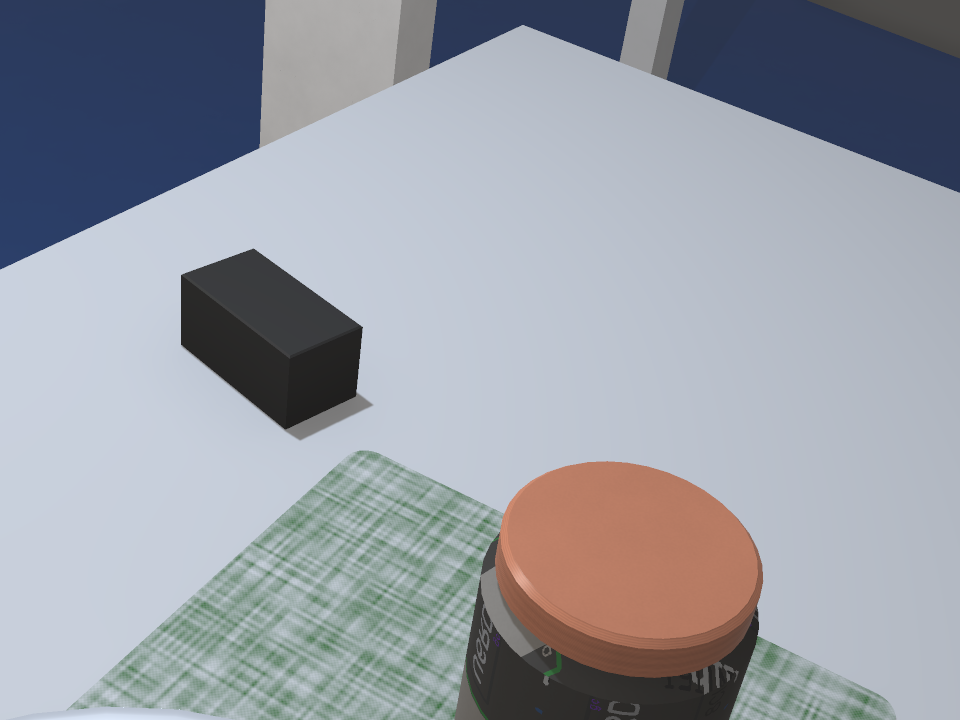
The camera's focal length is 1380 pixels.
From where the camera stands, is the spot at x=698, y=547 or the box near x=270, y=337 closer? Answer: spot at x=698, y=547
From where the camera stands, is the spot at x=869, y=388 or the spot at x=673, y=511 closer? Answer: spot at x=673, y=511
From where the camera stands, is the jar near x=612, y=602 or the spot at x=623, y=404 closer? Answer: jar near x=612, y=602
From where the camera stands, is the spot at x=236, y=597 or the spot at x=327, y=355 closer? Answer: spot at x=236, y=597
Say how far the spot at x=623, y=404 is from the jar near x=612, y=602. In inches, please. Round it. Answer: 11
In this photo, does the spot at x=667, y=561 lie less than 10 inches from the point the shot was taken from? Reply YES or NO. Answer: NO.
